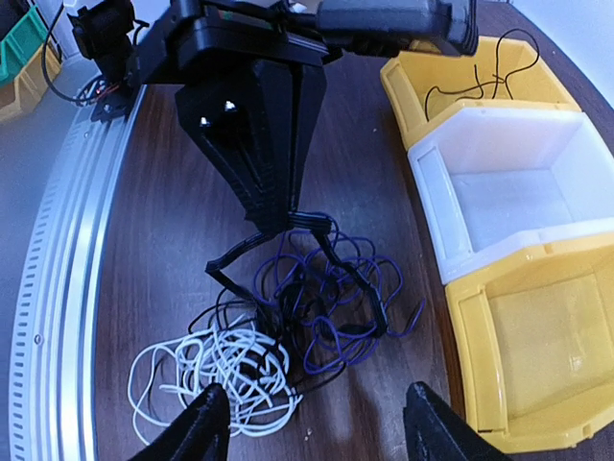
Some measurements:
In which horizontal direction in the image must the white plastic bin at pixel (512, 180) be moved to line up with the gripper? Answer: Left
jaws left of the yellow plastic bin at pixel (531, 314)? Write 1 for yes and 0 for no. Answer: 1
Considering only the vertical axis of the image, is the yellow plastic bin at pixel (531, 314) down or up from the white plastic bin at pixel (512, 180)? Answer: Down
Is a 47 millimeters forward movement of the gripper going to undershoot the yellow plastic bin at pixel (531, 314) with the fingertips? Write 1 for yes and 0 for no. Answer: 1
